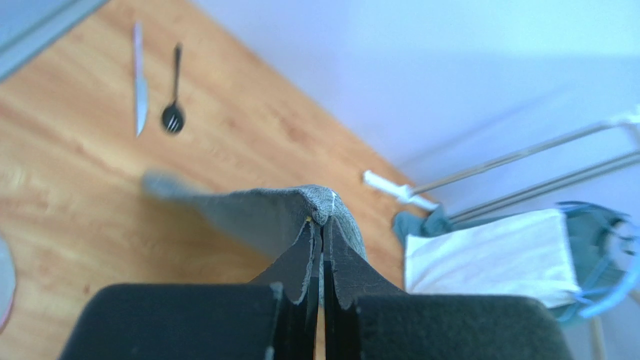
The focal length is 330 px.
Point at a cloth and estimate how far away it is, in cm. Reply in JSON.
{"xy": [501, 258], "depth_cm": 71.4}
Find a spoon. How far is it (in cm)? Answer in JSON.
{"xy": [172, 114], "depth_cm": 57.3}
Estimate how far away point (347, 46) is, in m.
0.745
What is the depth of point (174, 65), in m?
0.619
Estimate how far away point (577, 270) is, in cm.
61.1
